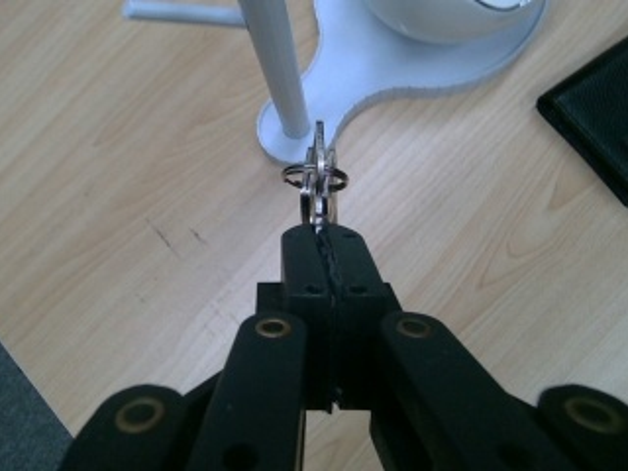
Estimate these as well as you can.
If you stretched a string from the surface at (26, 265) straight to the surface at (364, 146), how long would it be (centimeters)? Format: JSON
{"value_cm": 27.8}
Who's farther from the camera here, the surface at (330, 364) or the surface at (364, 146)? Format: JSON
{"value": "surface at (364, 146)"}
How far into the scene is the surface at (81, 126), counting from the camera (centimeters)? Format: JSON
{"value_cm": 33.4}
